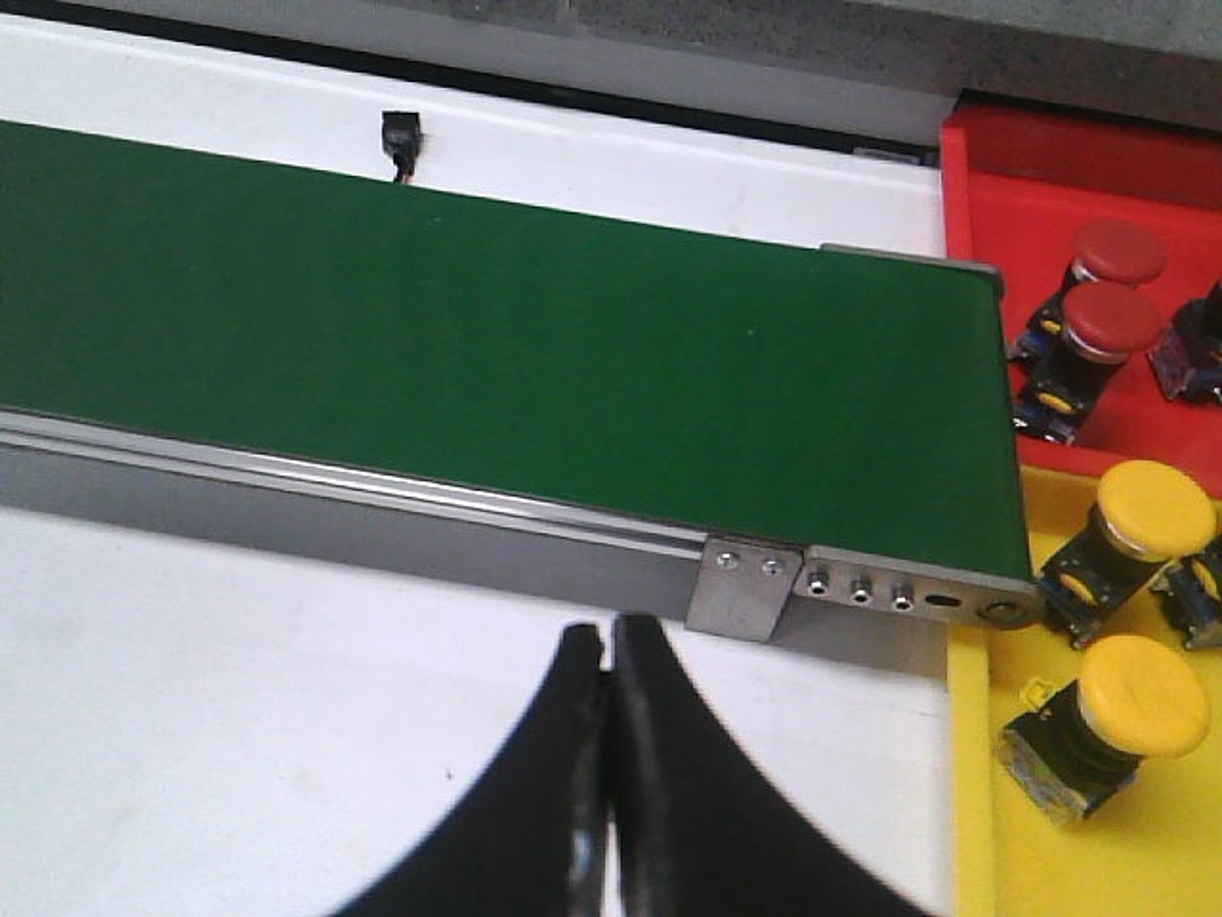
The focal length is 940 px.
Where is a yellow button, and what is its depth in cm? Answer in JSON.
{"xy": [1142, 702], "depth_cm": 27.9}
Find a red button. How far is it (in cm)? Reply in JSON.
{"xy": [1121, 253], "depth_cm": 40.1}
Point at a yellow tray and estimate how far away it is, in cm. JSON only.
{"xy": [1142, 858], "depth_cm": 32.6}
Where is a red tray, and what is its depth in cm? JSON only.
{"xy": [1028, 176], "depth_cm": 54.4}
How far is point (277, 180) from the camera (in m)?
0.408
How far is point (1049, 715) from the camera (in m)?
0.315
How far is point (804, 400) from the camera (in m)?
0.353
